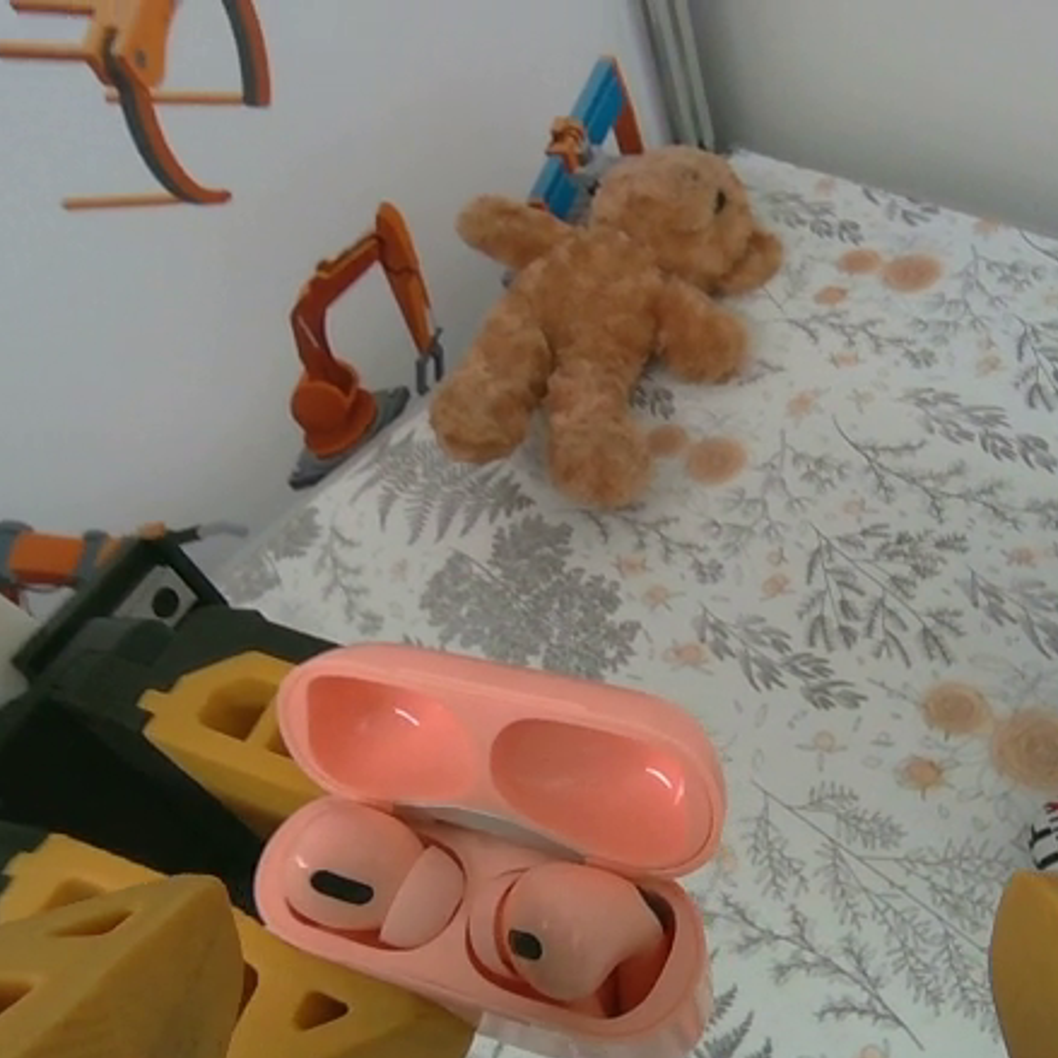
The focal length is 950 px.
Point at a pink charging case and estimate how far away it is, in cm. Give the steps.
Position in the image: (519, 770)
Edges: (291, 819), (688, 895)
Size in the image = √((688 − 291)² + (895 − 819)²) = 404 px
True size ≈ 5.1 cm
Depth = focal length × true size ÷ size in the image = 950 × 5.1 ÷ 404 = 12.0 cm
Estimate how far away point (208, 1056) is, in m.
0.089
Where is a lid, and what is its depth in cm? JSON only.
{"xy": [598, 770], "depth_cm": 11.4}
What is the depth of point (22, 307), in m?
0.580
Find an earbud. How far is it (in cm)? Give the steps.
Position in the image: (362, 873)
Edges: (294, 850), (459, 905)
Size in the image = √((459 − 294)² + (905 − 850)²) = 174 px
True size ≈ 2.1 cm
Depth = focal length × true size ÷ size in the image = 950 × 2.1 ÷ 174 = 11.5 cm
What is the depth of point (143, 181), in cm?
59.3
